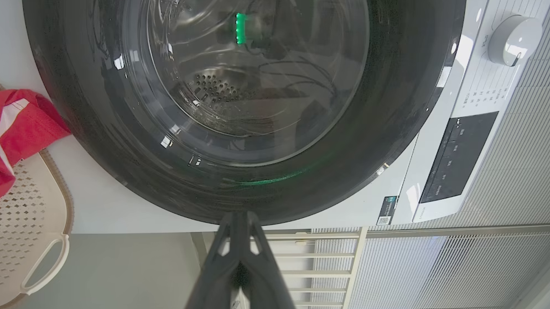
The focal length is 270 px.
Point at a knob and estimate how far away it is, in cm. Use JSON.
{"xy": [515, 38], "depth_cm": 29.0}
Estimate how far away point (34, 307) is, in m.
0.529
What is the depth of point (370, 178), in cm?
36.7
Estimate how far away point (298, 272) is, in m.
1.732
